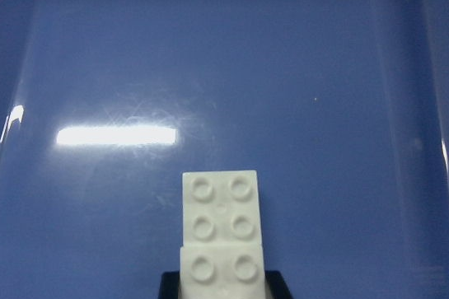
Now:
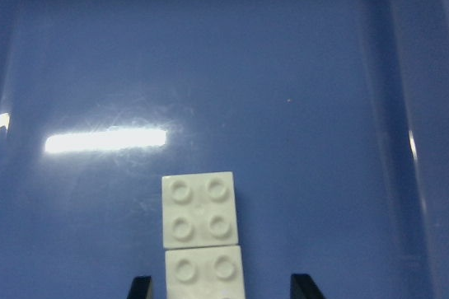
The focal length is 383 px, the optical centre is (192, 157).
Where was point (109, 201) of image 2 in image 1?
[126, 193]
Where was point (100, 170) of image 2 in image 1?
[118, 161]
